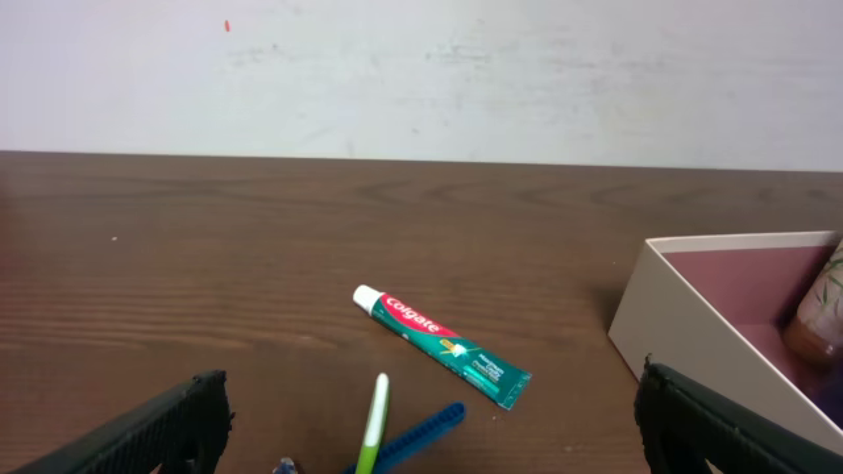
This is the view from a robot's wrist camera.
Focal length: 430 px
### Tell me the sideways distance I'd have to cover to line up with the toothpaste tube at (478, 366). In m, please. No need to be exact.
Right: 0.04 m

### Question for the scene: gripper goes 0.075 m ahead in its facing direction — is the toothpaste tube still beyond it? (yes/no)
Yes

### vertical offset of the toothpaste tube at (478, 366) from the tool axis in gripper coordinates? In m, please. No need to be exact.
Down: 0.13 m

